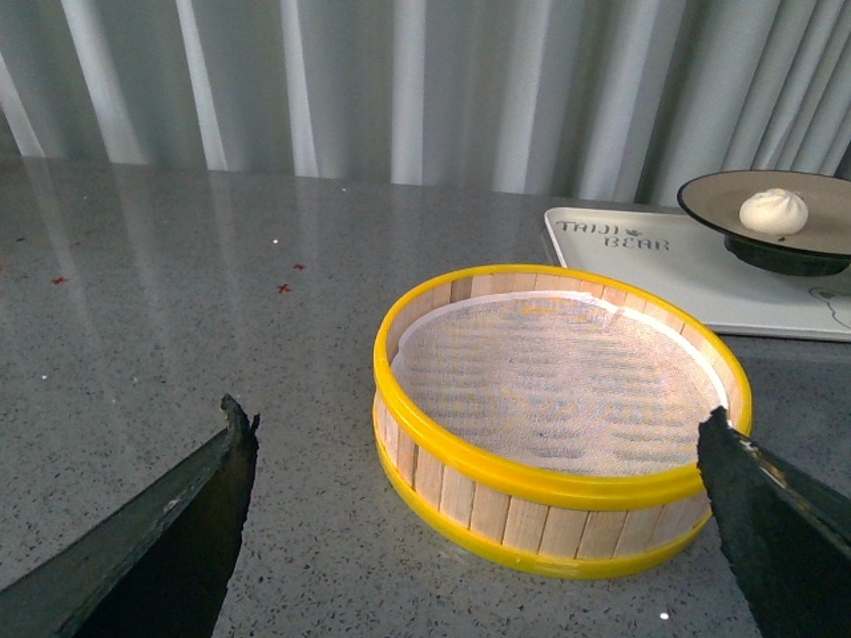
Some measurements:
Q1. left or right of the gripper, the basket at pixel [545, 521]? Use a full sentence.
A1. For alignment with the basket at pixel [545, 521], the direction of travel is right.

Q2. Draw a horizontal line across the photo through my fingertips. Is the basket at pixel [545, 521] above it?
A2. No.

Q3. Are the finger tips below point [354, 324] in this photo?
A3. Yes.

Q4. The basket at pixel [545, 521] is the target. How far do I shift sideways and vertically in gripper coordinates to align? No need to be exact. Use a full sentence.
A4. To line the gripper up with the basket at pixel [545, 521] in its own frame, it should move 2 in to the right and 5 in down.

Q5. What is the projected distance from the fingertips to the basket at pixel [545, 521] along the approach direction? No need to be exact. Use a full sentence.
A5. Projected onto the approach axis, the distance from the fingertips to the basket at pixel [545, 521] comes to 3 in.

